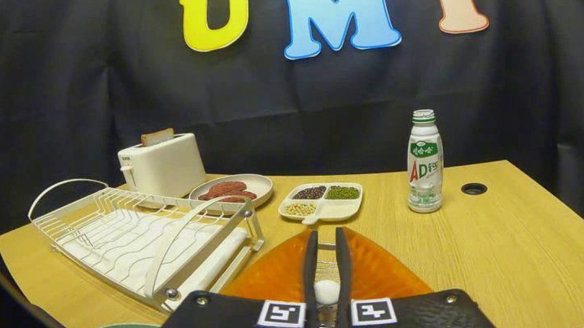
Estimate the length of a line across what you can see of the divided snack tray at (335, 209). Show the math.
Physical size ≈ 16.0 cm
Edges: (279, 206), (362, 199)
Size in the image = √((362 − 279)² + (206 − 199)²) = 83 px
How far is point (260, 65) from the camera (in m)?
0.746
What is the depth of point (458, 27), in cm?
64.4
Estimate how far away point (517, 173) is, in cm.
48.9
